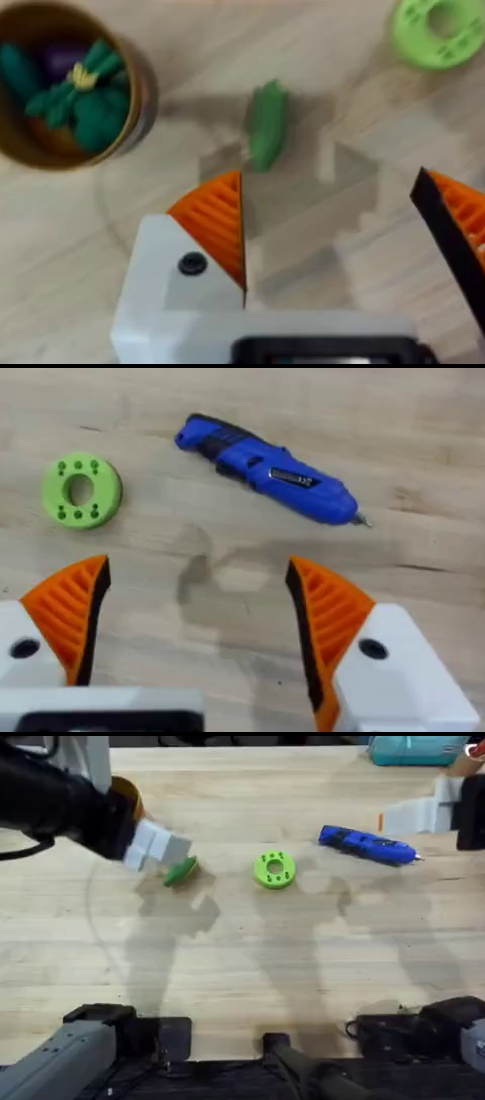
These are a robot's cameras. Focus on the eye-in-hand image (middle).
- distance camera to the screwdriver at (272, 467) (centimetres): 38.6
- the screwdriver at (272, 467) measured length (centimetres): 22.3
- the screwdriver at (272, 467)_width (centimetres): 5.1
